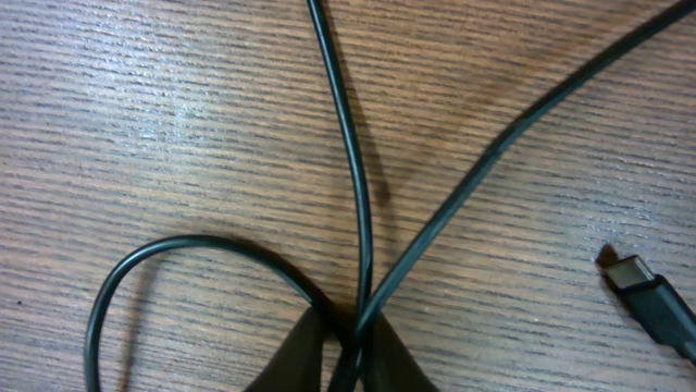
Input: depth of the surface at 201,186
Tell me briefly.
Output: Maybe 0.095 m.
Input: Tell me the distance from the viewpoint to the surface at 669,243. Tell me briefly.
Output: The depth is 0.089 m.
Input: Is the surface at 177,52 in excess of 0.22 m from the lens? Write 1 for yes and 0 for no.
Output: 0
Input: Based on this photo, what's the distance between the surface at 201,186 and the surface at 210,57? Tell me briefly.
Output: About 0.034 m, straight-line.
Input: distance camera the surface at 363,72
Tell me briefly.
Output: About 0.088 m.
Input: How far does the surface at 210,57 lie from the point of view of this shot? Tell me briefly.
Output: 0.090 m or so.
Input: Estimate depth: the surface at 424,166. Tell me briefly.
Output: Close to 0.090 m.
